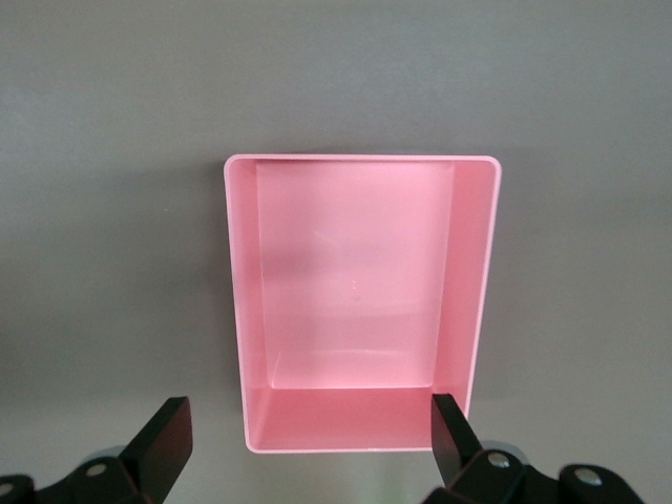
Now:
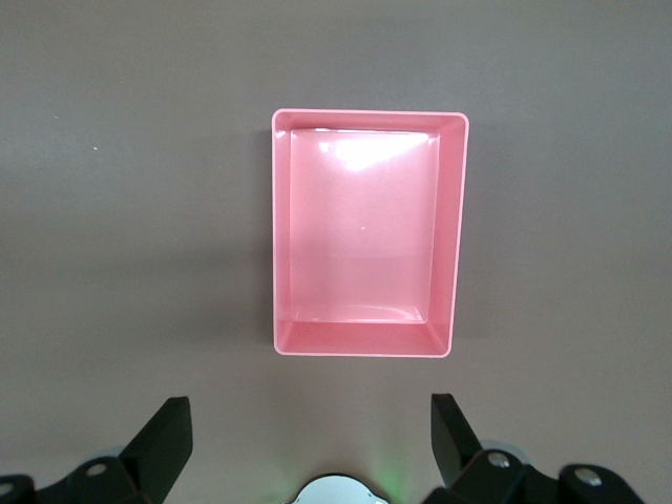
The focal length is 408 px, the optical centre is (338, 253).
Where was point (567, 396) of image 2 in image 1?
[590, 455]
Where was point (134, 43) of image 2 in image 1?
[22, 43]
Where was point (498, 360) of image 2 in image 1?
[513, 422]
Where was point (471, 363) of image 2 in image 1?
[483, 426]
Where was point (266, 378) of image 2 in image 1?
[242, 450]
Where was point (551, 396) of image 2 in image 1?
[572, 455]
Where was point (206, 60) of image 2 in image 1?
[130, 68]
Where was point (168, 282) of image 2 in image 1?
[113, 352]
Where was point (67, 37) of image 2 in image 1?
out of view
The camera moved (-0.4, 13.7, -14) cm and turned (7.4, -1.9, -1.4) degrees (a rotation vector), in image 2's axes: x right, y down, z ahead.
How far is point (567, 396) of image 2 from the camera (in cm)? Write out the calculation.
Same point in image 1: (590, 455)
Lens distortion: small
Without the rotation = (590, 455) rotated by (-7.4, 1.9, 1.4) degrees = (624, 538)
Disparity in y = 538 - 396 = 142 px
Pixels from centre = 538 - 253 = 285 px
Depth = (focal length * move down - pixels from centre * move ahead) / disparity = (408 * 13.7 - 285 * (-14)) / 142 = (5589.6 - (-3990)) / 142 = 9579.6 / 142 = 67.5 cm
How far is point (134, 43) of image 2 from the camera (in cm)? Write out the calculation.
Same point in image 1: (22, 43)
Lens distortion: small
Without the rotation = (22, 43) rotated by (-7.4, 1.9, 1.4) degrees = (64, 103)
Disparity in x = 64 - 134 = -70 px
Pixels from centre = 64 - 338 = -274 px
Depth = (focal length * move right - pixels from centre * move ahead) / disparity = (408 * (-0.4) - (-274) * (-14)) / (-70) = (-163.2 - 3836) / (-70) = -3999.2 / (-70) = 57.1 cm
